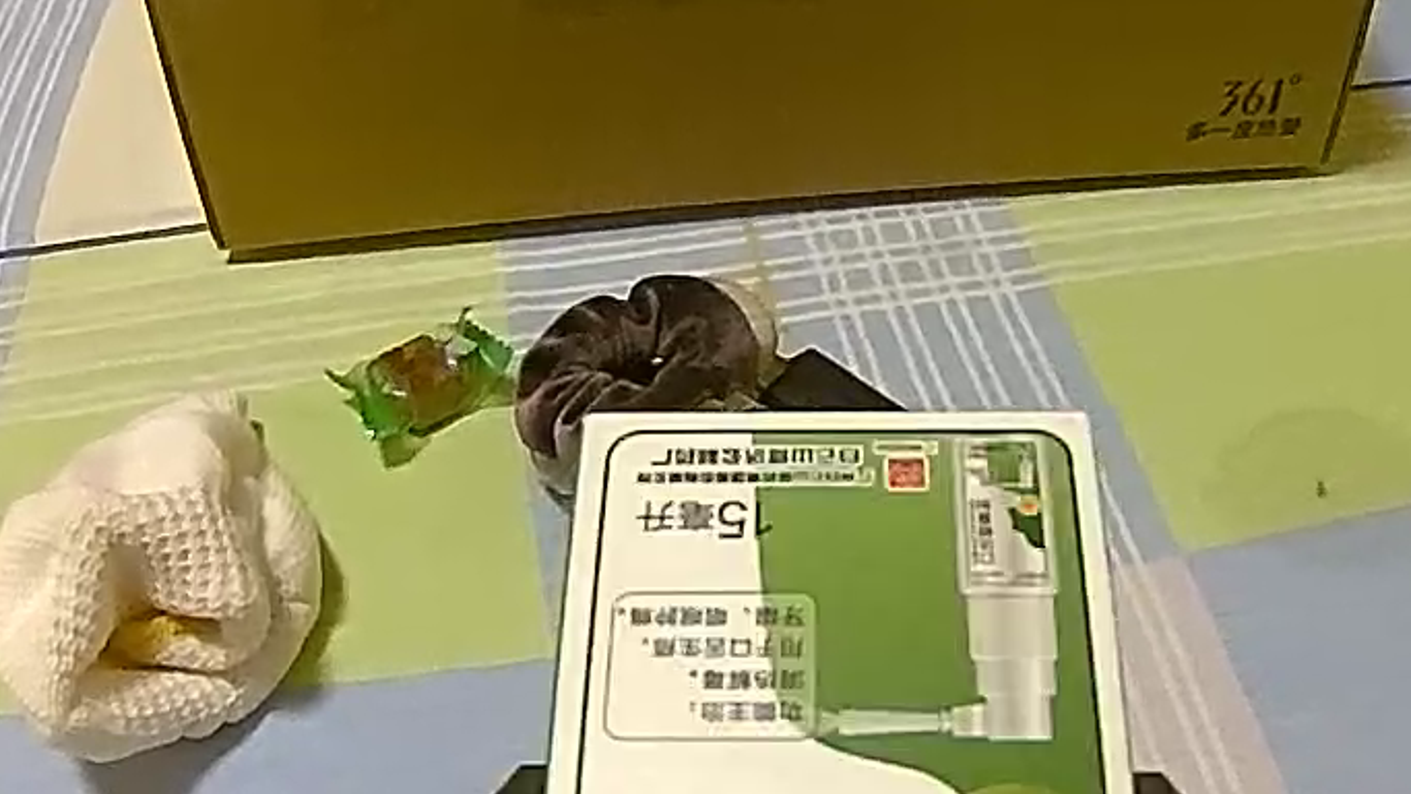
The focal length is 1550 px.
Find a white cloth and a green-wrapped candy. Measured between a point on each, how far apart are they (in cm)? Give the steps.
White cloth: at (158, 594), depth ≈ 29.4 cm
Green-wrapped candy: at (420, 383), depth ≈ 37.3 cm
Gap in the image plane ≈ 5.8 cm
Depth gap = 37.3 - 29.4 = 7.9 cm
Total distance = √(gap in the image plane² + depth gap²) = √(5.8² + 7.9²) = 9.8 cm
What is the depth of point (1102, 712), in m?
0.141
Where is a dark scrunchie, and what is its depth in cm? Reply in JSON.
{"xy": [639, 354], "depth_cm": 35.6}
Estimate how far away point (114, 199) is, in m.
0.439
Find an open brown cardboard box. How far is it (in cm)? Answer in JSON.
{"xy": [763, 25], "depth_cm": 39.4}
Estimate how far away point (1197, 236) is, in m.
0.444
